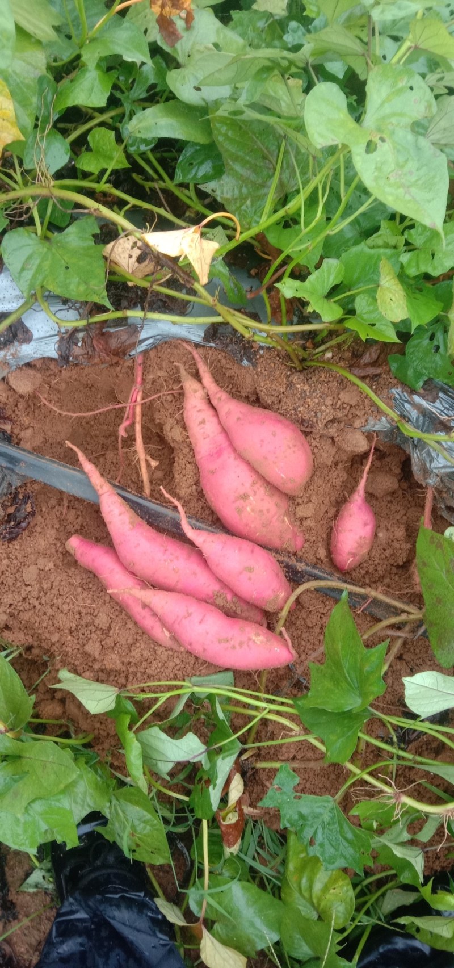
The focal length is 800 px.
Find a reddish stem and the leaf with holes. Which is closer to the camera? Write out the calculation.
Reddish stem: at (139, 424), depth ≈ 71.5 cm
Leaf with holes: at (387, 141), depth ≈ 47.0 cm
Compare the depths: 47.0 < 71.5
Answer: leaf with holes
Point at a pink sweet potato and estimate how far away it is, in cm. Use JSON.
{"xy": [161, 552], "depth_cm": 69.7}
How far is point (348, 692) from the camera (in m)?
0.58
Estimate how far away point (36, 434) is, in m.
0.73
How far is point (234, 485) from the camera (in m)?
0.69
